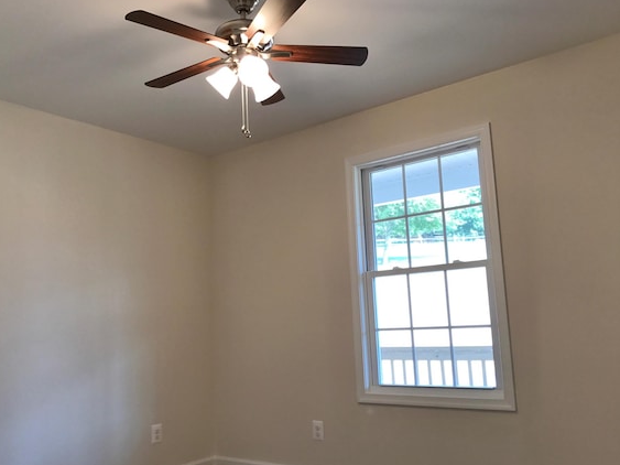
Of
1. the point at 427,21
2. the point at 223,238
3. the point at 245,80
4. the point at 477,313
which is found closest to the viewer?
the point at 245,80

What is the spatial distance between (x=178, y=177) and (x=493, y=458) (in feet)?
9.96

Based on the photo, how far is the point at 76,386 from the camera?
348 centimetres

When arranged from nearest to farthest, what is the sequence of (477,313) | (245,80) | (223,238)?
(245,80)
(477,313)
(223,238)

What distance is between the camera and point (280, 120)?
3899 millimetres

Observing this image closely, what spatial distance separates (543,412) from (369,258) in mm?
1427

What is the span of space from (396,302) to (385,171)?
904mm

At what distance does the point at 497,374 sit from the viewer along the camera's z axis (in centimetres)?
310

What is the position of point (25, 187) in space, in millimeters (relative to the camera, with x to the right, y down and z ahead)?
(-1786, -280, 3409)

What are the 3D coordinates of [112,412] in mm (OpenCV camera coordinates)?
(-1340, 1224, 3658)

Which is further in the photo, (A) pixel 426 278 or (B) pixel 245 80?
(A) pixel 426 278

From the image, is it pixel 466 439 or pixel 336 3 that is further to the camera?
pixel 466 439

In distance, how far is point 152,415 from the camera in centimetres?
390

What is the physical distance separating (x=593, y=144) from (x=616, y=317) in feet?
3.02

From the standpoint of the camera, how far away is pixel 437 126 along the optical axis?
3480 mm

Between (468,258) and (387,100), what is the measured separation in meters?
1.18

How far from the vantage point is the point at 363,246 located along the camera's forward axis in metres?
3.75

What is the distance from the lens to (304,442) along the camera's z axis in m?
3.80

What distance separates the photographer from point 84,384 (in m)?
3.52

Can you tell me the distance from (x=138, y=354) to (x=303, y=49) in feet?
8.51

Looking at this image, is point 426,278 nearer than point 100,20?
No

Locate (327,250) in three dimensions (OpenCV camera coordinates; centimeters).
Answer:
(13, 13, 387)

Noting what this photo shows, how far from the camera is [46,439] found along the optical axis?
3.28 m
